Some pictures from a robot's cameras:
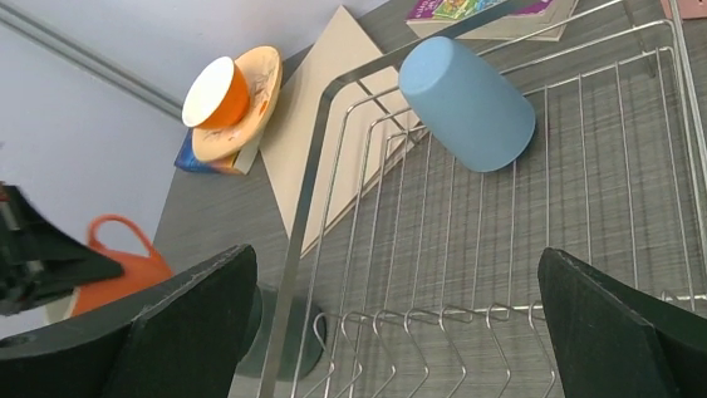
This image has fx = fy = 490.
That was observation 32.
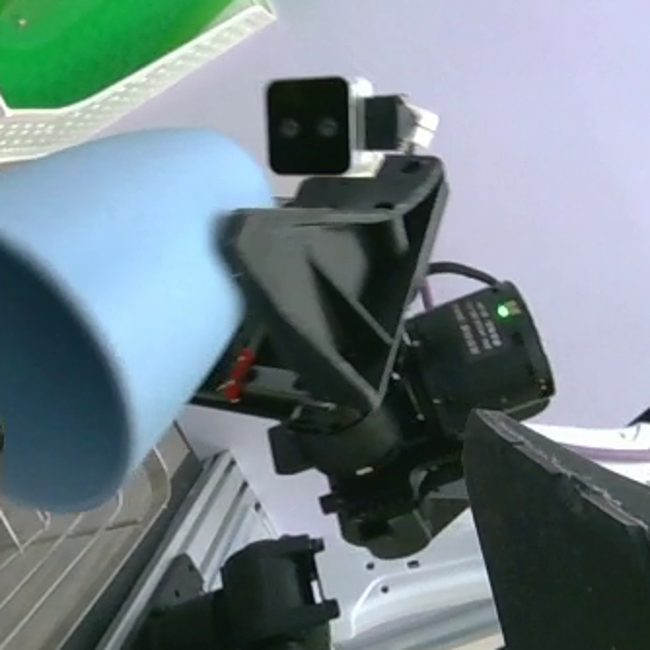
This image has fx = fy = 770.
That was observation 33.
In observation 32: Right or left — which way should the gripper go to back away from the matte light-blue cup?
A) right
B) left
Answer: B) left
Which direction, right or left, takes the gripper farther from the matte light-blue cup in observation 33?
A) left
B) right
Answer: B) right
